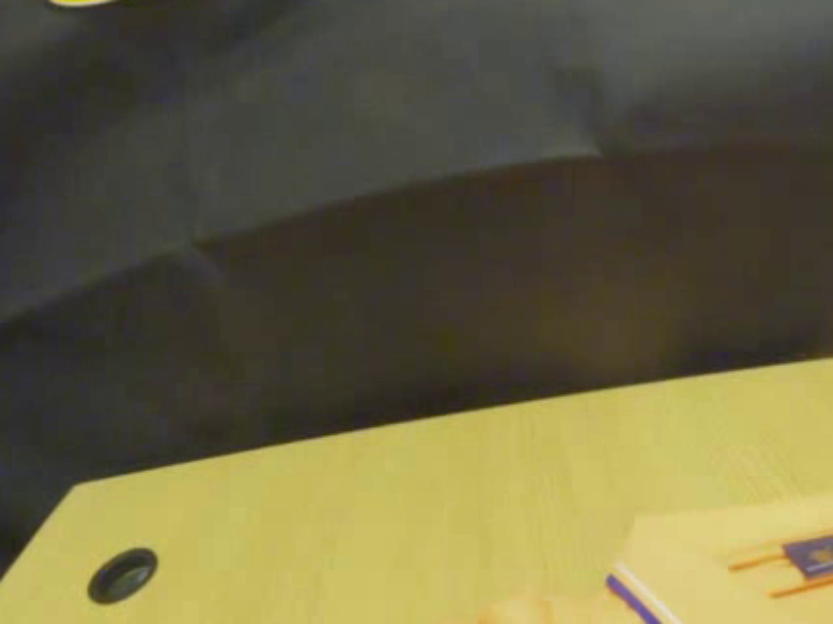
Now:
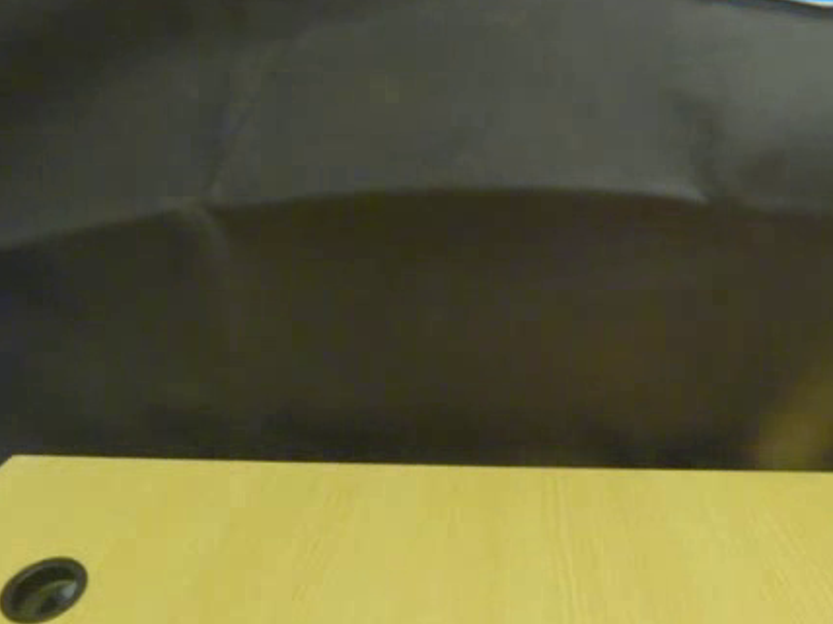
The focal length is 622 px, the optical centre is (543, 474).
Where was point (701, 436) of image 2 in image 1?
[661, 358]
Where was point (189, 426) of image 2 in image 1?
[222, 430]
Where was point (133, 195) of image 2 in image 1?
[131, 245]
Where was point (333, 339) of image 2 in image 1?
[326, 331]
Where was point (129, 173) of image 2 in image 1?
[123, 228]
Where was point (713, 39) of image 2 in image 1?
[577, 15]
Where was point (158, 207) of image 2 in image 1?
[155, 250]
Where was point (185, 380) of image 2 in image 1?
[210, 390]
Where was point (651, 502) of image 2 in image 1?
[621, 420]
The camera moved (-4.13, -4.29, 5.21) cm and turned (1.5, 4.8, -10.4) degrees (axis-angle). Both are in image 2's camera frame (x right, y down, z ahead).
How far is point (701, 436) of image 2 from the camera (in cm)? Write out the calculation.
Match in image 1: (661, 358)
Lens distortion: too large to triangulate
Depth: about 41.0 cm
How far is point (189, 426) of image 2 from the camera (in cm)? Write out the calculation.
Match in image 1: (222, 430)
Lens distortion: too large to triangulate
Depth: about 40.3 cm
